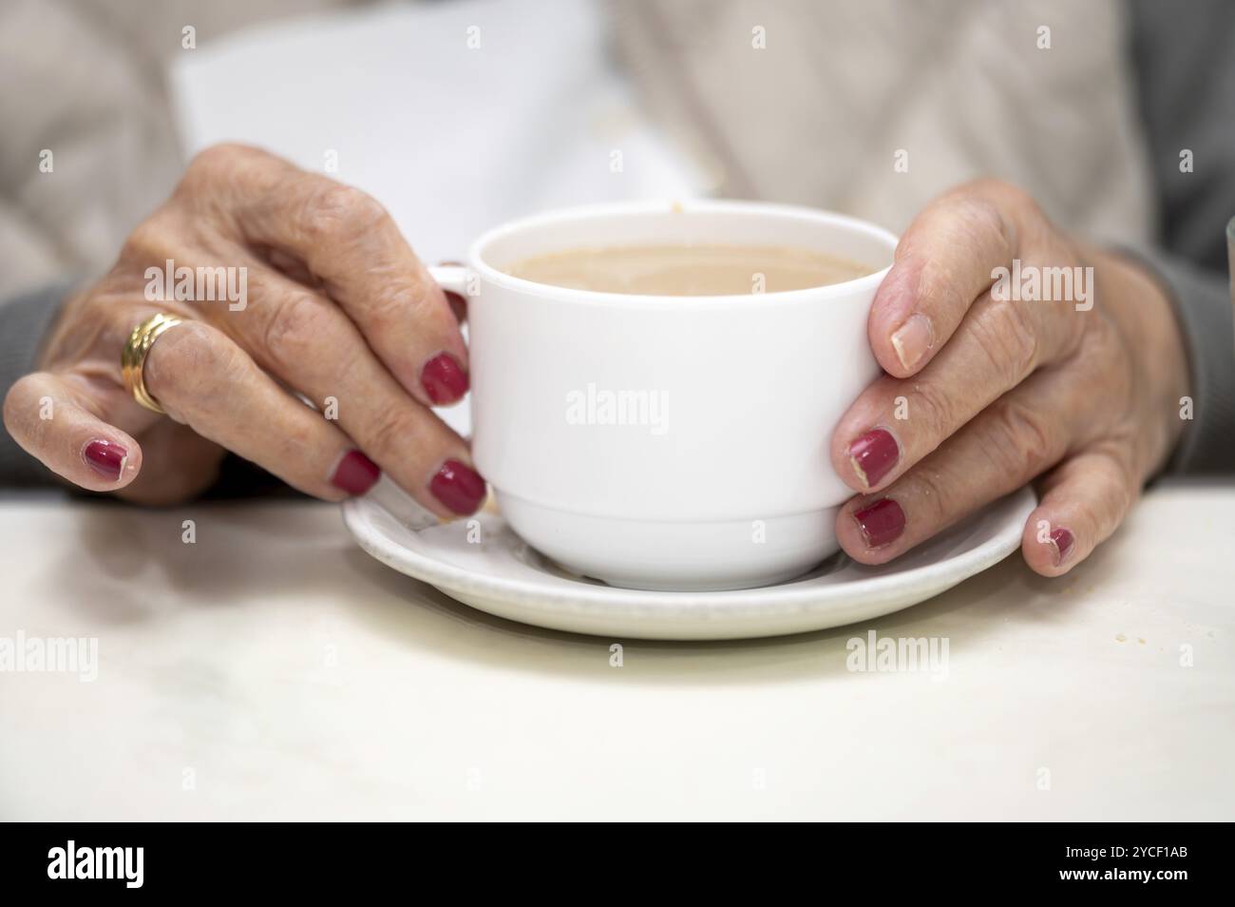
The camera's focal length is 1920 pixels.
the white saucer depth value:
16.2 inches.
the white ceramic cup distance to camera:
16.5 inches.
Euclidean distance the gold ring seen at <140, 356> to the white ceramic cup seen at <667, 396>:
5.5 inches.
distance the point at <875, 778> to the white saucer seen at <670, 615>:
2.2 inches.
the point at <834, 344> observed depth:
16.7 inches.
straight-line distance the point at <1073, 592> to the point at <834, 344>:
3.9 inches.
